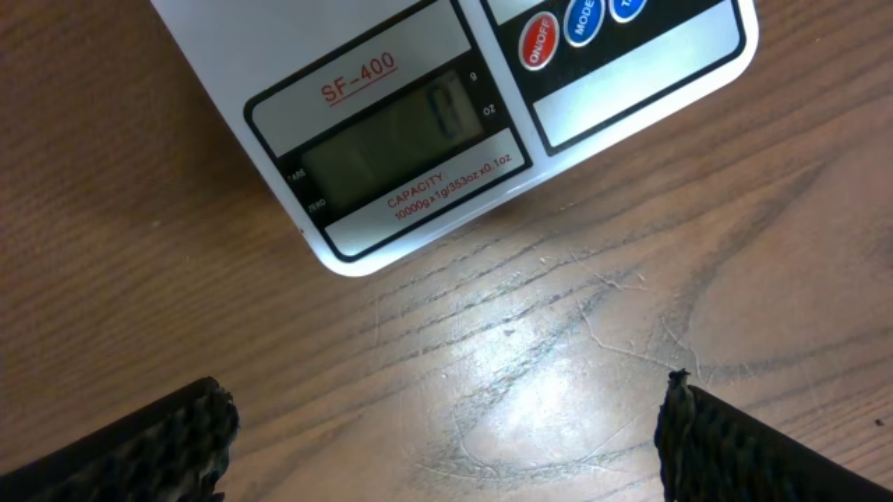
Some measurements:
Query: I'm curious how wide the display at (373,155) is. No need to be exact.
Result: About 2 centimetres.
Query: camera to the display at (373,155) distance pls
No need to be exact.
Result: About 14 centimetres.
